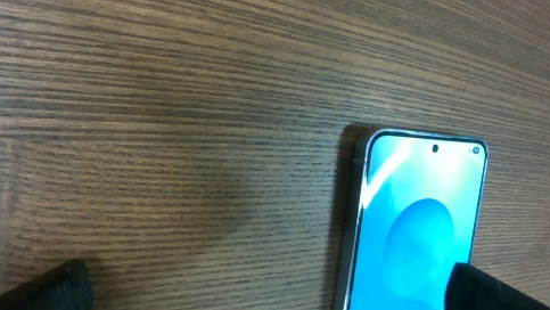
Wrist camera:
- How far is the spot at pixel <499, 258> from where the picture was taken? No need to be exact.
- 20 cm
- how far is the spot at pixel <404, 269> from the spot at pixel <499, 258> in real life
No need to be exact.
- 8 cm
- Give me the difference in range between the spot at pixel <428, 284> and the spot at pixel <159, 35>, the first being farther. No need to be exact.
- 6 cm
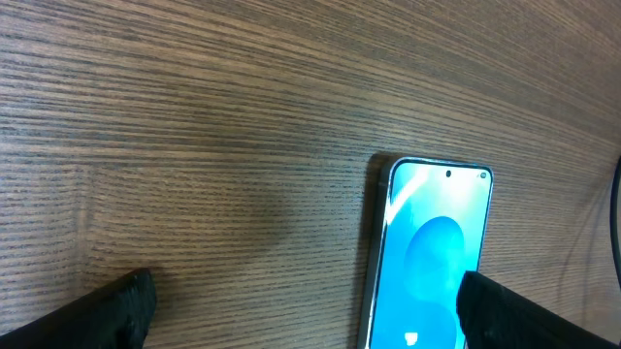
- How far is the spot at pixel <575, 278> from where the picture was taken? No need to be exact.
- 25 cm
- how far is the spot at pixel <30, 178> from the spot at pixel <111, 101> in real life
No need to be exact.
- 3 cm
- Give me the difference in range between the spot at pixel <492, 126> and the spot at pixel <111, 101>, the first being farther. No need to be exact.
- 8 cm
